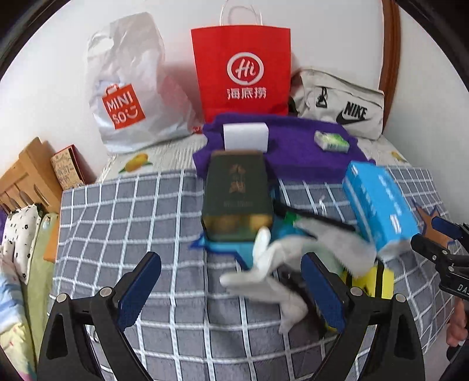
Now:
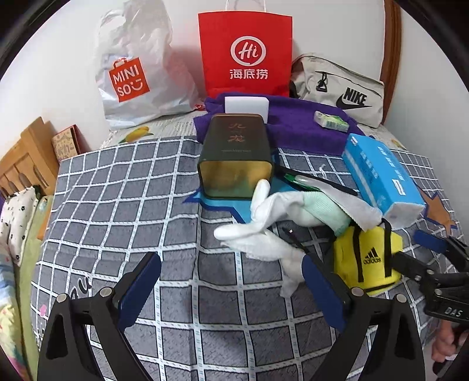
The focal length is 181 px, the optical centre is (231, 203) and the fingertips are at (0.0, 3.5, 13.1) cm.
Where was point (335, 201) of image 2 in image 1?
[330, 250]
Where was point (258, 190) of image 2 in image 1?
[259, 239]
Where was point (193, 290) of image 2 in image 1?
[205, 333]
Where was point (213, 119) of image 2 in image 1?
[212, 158]
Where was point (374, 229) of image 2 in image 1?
[367, 269]
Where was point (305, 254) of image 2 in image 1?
[301, 298]
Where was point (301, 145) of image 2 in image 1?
[301, 174]
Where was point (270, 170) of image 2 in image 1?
[271, 217]
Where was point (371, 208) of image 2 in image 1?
[366, 249]
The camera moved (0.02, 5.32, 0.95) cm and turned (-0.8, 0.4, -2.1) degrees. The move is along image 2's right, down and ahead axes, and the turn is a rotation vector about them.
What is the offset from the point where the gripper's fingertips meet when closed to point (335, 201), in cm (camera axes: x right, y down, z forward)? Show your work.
In image 1: (330, 250)
Lens distortion: too large to triangulate
Depth: about 15.6 cm
Right of the camera: about 10.1 cm
Down from the camera: about -0.2 cm
From the fingertips = (right, down, depth) - fingertips = (10.1, -0.2, 15.6) - (0.0, 3.5, 13.1) = (10.1, -3.7, 2.5) cm
Would the fingertips close on that exact spot? no
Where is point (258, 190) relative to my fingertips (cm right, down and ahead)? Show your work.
In image 1: (259, 239)
Lens distortion: small
Corrected for the turn = (259, 239) rotated by (0.8, -0.4, 2.1) degrees = (256, 237)
Disparity in y = 237 - 190 = 47 px
Pixels from centre = 237 - 203 = 34 px
Depth = (focal length * move down - pixels from centre * move ahead) / disparity = (181 * 5.32 - 34 * 0.95) / 47 = (962.92 - 32.3) / 47 = 930.62 / 47 = 19.8 cm
Right of the camera = (x - centre x) * depth / focal length = (258 - 231) * 19.8 / 181 = 3.0 cm
Down from the camera = (y - centre y) * depth / focal length = (190 - 203) * 19.8 / 181 = -1.4 cm
From the fingertips = (right, down, depth) - fingertips = (3.0, -1.4, 19.8) - (0.0, 3.5, 13.1) = (3.0, -4.9, 6.7) cm
Would the fingertips close on that exact spot? no
